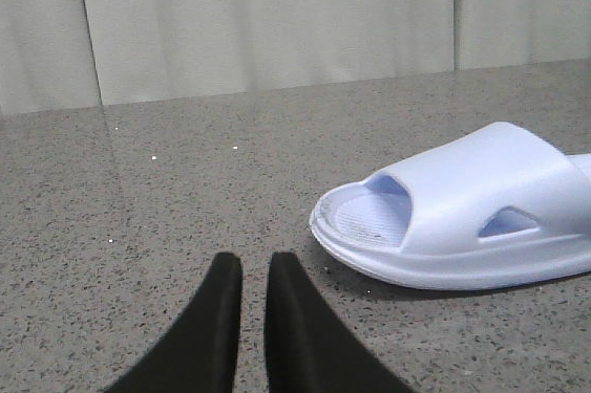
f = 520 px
left or right from the jaws to the slipper at (x=465, y=216) ... right
the slipper at (x=465, y=216) forward distance from tips along the gripper's pointing direction (inches) ... 5
